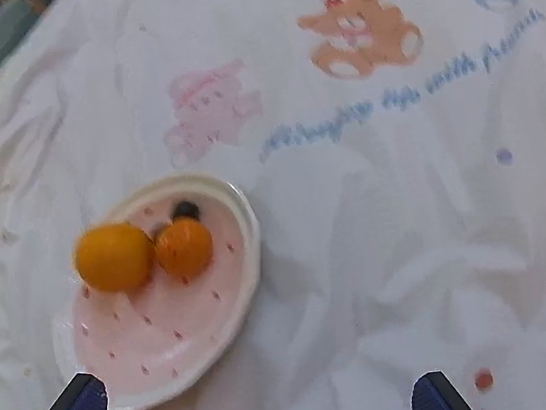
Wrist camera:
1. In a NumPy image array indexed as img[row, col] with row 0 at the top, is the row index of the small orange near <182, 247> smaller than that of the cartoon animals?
No
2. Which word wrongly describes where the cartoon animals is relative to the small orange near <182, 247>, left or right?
Left
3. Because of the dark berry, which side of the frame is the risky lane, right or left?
Left
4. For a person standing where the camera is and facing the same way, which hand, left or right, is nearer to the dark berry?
Left
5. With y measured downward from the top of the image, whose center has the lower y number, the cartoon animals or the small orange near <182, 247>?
The cartoon animals
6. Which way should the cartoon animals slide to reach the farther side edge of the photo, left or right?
Left
